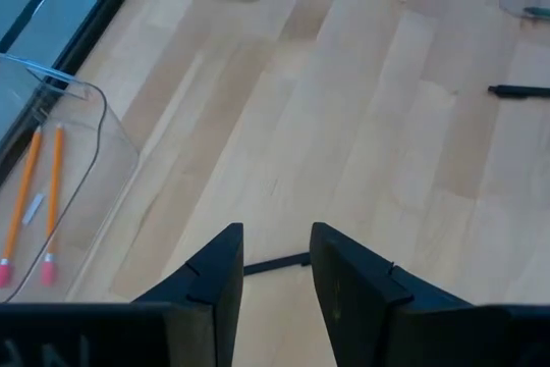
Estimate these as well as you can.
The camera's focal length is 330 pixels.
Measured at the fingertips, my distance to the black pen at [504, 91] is 424mm.
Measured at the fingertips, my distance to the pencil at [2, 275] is 389mm.
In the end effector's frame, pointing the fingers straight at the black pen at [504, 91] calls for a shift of 293mm to the right and 30mm up.
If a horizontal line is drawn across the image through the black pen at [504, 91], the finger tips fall below it.
